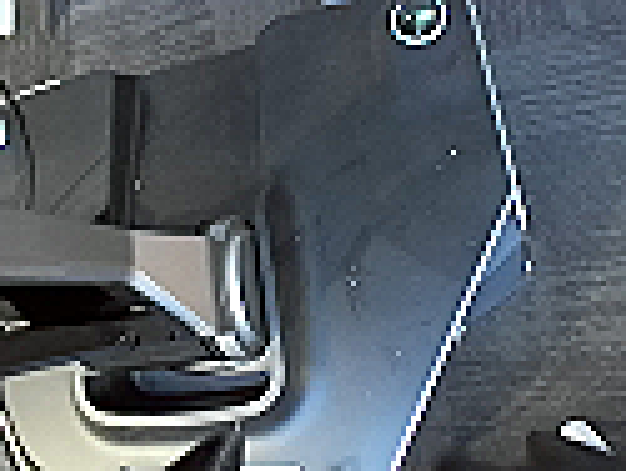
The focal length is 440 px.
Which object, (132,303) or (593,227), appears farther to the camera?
(593,227)

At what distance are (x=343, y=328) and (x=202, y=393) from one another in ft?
0.531

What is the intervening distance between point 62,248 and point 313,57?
34.4 cm

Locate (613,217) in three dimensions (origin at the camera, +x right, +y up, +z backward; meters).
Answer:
(0.433, 0.025, -0.627)

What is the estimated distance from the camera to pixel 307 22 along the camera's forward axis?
482mm

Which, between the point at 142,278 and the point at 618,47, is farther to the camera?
the point at 618,47

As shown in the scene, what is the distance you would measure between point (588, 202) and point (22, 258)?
0.693 meters

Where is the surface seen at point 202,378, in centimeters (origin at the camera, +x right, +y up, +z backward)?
(-11.2, -14.5, -44.2)

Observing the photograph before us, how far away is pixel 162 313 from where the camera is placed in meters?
0.289

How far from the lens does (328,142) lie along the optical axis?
443 millimetres

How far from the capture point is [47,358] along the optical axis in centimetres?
21.0

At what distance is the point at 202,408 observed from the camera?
0.393 metres

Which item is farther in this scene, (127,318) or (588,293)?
(588,293)

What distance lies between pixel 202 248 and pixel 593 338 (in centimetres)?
57.9

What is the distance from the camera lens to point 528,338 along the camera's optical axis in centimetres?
63.5

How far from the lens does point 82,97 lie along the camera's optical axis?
54.1 centimetres

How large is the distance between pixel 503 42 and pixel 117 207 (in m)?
0.620

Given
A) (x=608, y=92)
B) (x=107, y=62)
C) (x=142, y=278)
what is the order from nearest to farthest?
(x=142, y=278) < (x=608, y=92) < (x=107, y=62)

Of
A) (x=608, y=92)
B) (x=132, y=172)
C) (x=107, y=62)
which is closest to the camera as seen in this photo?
(x=132, y=172)

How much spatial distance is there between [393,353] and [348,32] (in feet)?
1.083

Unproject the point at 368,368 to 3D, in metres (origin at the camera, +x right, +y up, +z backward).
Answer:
(0.048, -0.115, -0.378)

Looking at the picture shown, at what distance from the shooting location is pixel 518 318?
639 millimetres

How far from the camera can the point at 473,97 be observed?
0.415m
